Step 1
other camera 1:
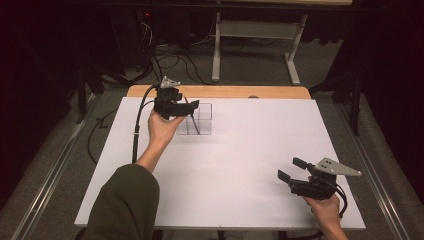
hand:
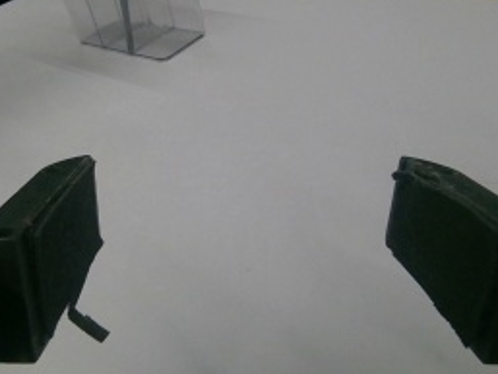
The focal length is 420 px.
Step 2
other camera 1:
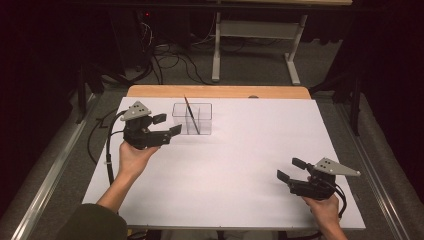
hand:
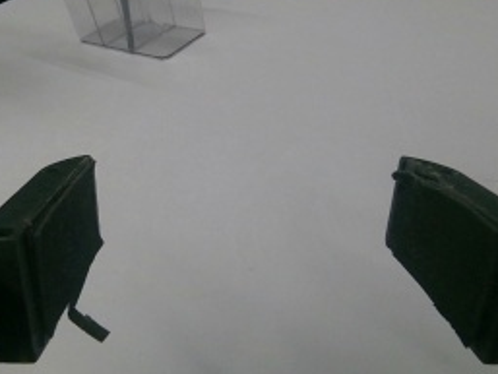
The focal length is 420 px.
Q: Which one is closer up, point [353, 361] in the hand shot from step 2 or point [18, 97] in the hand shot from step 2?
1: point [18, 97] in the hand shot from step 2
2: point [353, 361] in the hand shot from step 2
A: 2
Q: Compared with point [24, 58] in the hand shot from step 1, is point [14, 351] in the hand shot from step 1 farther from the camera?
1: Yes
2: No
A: 2
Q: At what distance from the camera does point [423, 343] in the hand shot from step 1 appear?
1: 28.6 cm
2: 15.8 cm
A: 2
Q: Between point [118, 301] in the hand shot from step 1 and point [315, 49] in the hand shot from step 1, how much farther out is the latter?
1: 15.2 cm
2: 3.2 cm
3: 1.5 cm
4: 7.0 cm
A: 1
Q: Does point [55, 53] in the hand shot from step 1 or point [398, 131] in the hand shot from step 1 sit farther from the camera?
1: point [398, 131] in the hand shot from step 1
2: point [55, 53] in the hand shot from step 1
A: 2
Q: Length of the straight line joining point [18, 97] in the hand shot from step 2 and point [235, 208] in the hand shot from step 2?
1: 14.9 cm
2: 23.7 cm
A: 2
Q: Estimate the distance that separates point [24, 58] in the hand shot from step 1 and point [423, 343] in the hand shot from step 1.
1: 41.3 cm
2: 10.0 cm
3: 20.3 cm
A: 1
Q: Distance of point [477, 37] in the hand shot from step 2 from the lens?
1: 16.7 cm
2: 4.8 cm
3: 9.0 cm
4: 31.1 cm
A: 4
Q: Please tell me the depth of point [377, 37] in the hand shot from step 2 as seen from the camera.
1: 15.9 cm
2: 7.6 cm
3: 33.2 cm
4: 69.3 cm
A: 3
